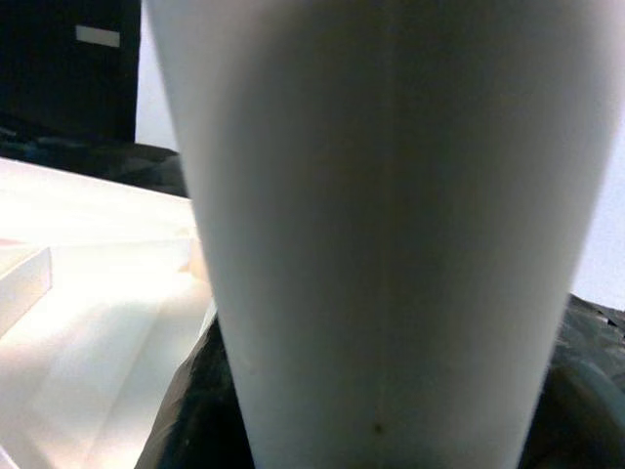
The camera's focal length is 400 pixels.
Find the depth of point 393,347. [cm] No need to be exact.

5 cm

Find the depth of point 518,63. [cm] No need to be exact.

4 cm

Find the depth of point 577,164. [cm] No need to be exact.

5 cm

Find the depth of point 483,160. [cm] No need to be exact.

4 cm

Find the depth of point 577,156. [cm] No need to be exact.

5 cm

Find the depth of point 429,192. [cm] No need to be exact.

5 cm

